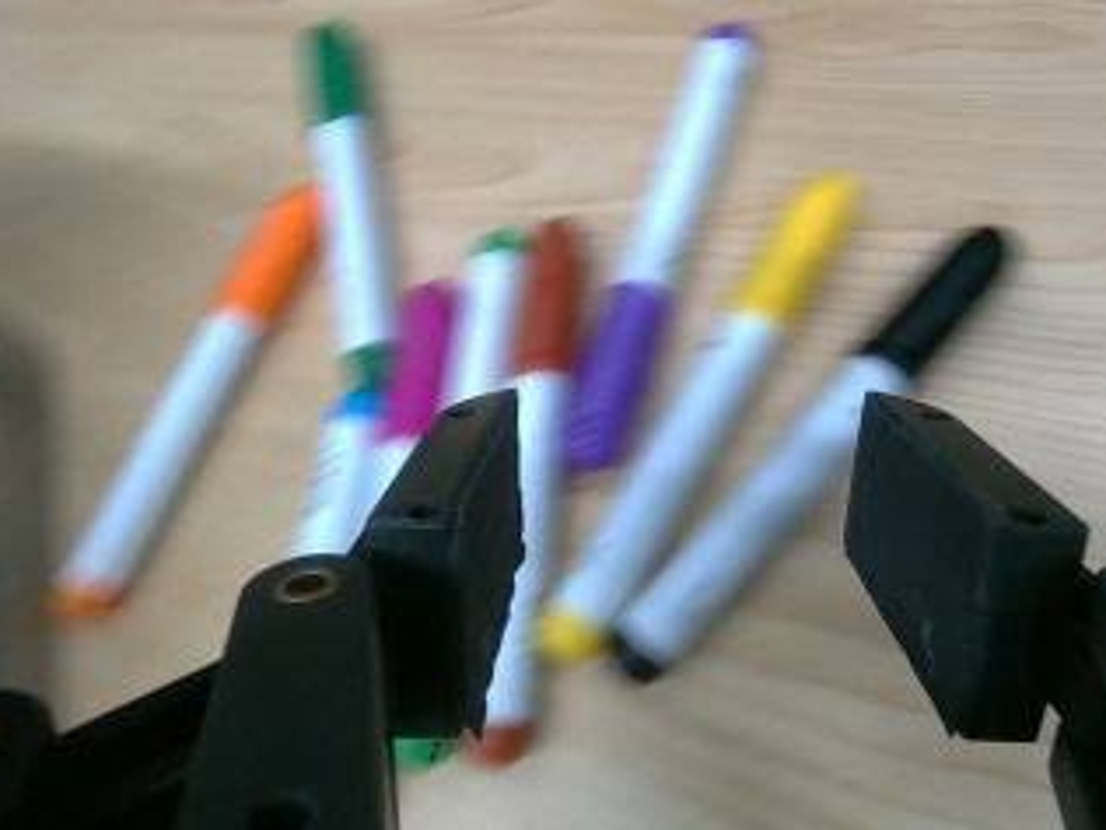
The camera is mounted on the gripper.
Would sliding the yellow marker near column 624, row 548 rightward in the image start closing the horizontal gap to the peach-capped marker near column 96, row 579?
No
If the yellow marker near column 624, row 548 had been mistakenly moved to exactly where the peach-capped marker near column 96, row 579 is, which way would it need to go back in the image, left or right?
Right
